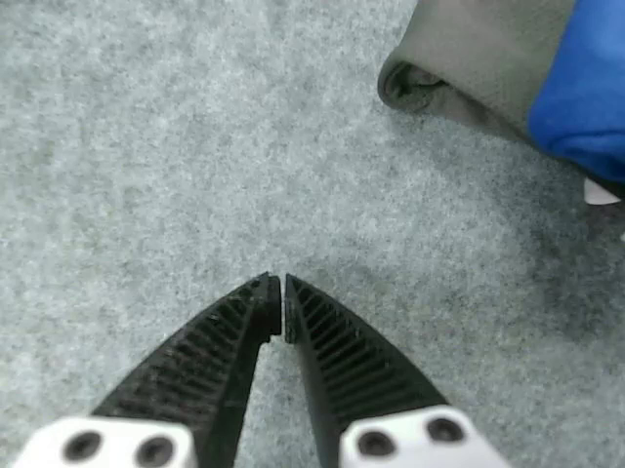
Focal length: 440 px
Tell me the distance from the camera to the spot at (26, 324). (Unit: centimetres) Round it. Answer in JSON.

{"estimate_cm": 17}

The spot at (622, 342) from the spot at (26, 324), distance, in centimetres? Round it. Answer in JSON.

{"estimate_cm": 22}

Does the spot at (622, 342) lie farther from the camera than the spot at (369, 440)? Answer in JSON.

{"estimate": true}

